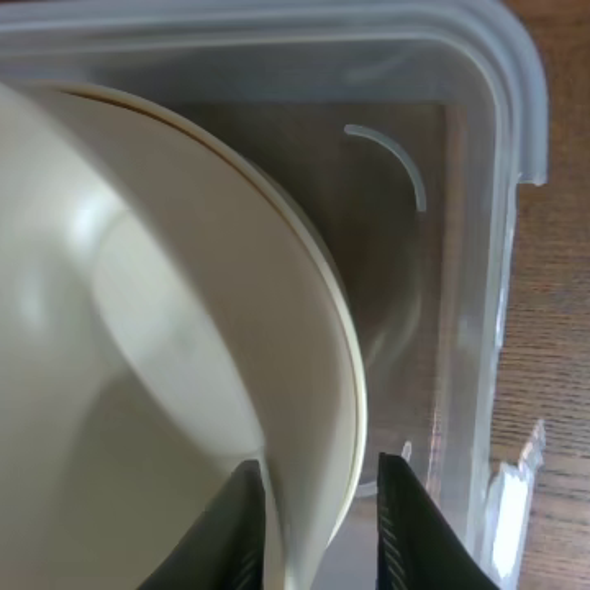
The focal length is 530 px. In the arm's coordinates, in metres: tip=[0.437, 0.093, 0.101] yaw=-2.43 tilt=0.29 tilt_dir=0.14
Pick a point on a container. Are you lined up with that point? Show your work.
Container: pixel (282, 72)
Spot straight below the gripper: (379, 311)
Offset right in the picture ≈ -0.036 m
Offset up in the picture ≈ 0.082 m
Picture right, in the arm's axes = (cos(yaw), sin(yaw)) = (cos(-2.43), sin(-2.43)) = (-0.757, -0.653)
Picture up, in the arm's axes = (-sin(yaw), cos(yaw)) = (0.653, -0.757)
Move = offset right · picture right + offset up · picture up = -0.036 · (-0.757, -0.653) + 0.082 · (0.653, -0.757) = (0.081, -0.039) m
Target = tip + move = (0.437, 0.093) + (0.081, -0.039) = (0.518, 0.054) m
Length of the move = √(0.081² + (-0.039)²) = 0.090 m
Lined up (within 0.02 m)? 0.090 ≥ 0.02, so no
